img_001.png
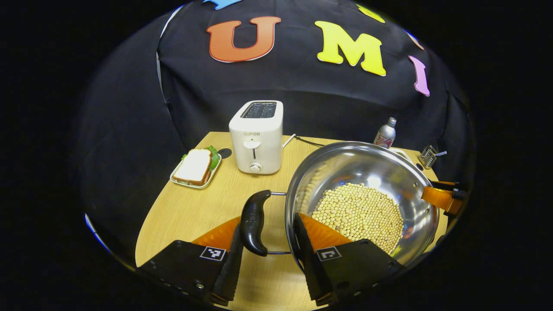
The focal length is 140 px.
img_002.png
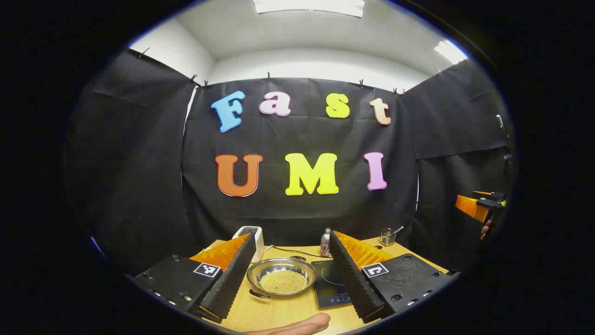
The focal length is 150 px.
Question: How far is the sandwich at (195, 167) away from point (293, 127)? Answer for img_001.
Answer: 45.3 centimetres.

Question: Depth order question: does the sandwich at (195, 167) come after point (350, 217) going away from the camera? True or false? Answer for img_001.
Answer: True.

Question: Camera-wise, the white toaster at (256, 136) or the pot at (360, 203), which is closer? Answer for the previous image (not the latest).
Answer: The pot.

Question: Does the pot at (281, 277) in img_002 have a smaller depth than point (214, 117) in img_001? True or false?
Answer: True.

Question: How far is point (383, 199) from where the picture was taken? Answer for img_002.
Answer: 84.4 centimetres.

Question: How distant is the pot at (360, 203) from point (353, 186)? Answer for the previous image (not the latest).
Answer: 4.2 centimetres.

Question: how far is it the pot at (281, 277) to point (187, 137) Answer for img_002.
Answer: 106.5 centimetres.

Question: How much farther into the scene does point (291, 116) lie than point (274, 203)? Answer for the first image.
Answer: 28.2 centimetres.

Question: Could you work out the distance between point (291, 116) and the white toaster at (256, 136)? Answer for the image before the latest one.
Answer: 35.1 centimetres.

